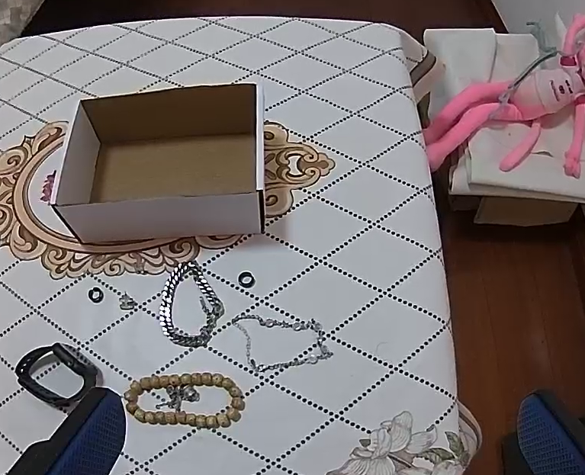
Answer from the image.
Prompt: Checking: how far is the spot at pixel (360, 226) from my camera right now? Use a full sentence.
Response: The estimated depth of the spot at pixel (360, 226) from the camera is 42.7 centimeters.

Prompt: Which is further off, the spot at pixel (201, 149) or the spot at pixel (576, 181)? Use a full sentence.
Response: When the spot at pixel (201, 149) and the spot at pixel (576, 181) are compared by camera distance, the farther is the spot at pixel (576, 181).

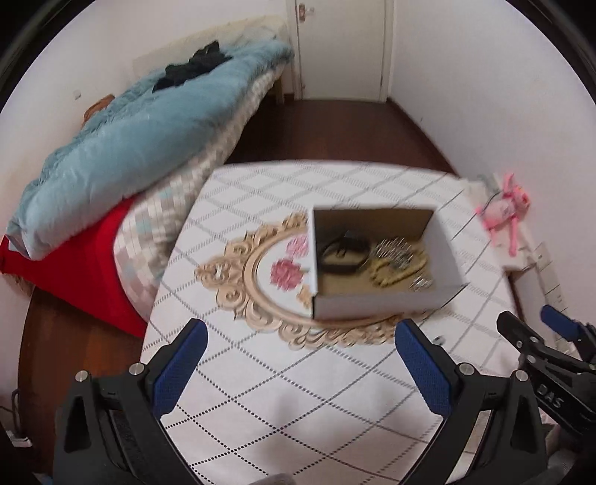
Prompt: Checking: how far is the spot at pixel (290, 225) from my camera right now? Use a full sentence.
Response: The estimated depth of the spot at pixel (290, 225) from the camera is 35.2 centimeters.

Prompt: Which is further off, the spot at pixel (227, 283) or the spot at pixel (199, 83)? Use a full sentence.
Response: When the spot at pixel (227, 283) and the spot at pixel (199, 83) are compared by camera distance, the farther is the spot at pixel (199, 83).

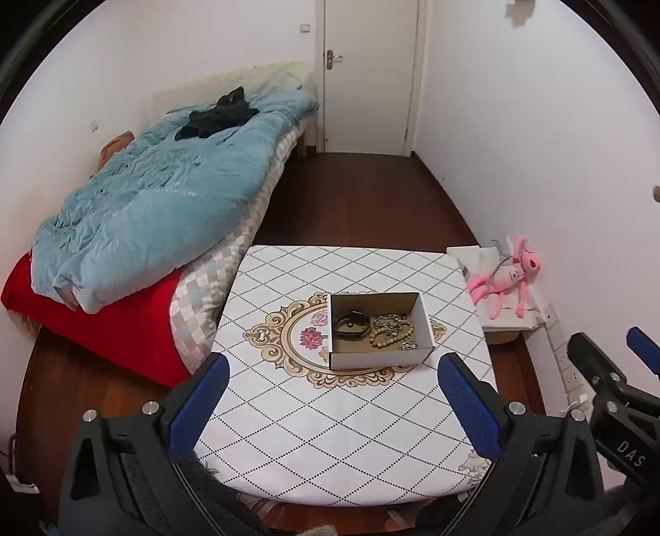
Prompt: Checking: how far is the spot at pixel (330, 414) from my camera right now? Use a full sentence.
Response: The estimated depth of the spot at pixel (330, 414) from the camera is 37.5 centimeters.

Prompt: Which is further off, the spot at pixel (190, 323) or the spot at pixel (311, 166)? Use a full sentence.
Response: When the spot at pixel (190, 323) and the spot at pixel (311, 166) are compared by camera distance, the farther is the spot at pixel (311, 166).

